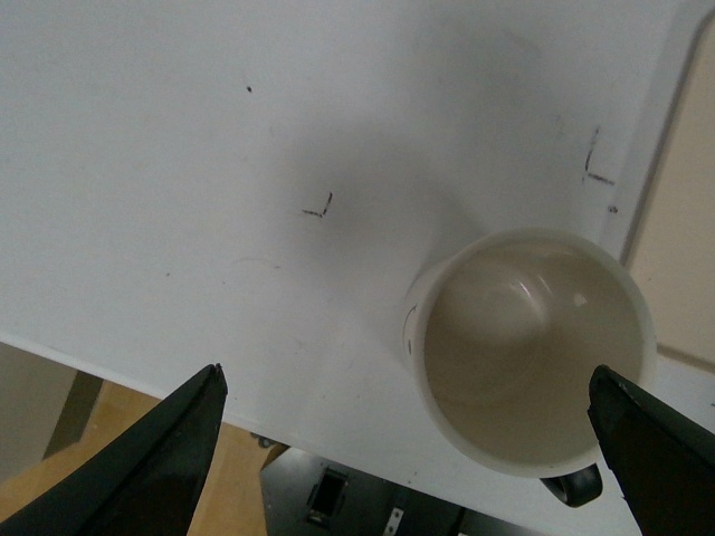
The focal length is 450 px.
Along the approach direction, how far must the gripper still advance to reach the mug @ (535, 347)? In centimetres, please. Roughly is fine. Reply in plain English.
Depth-wise, along the approach, the mug @ (535, 347) lies in front of the fingers by 12 centimetres.
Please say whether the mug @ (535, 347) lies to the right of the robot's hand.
yes
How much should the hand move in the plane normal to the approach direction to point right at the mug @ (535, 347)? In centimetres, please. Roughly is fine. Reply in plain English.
The sideways and vertical offset from the gripper's axis to the mug @ (535, 347) is 9 centimetres right and 9 centimetres down.
